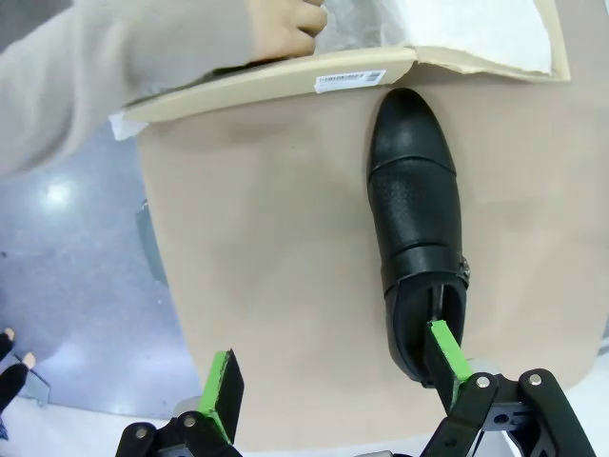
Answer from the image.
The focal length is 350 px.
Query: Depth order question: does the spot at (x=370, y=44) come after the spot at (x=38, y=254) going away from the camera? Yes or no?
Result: no
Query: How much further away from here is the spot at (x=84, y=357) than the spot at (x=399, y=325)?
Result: 1245 mm
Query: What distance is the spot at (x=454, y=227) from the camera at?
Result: 288 mm
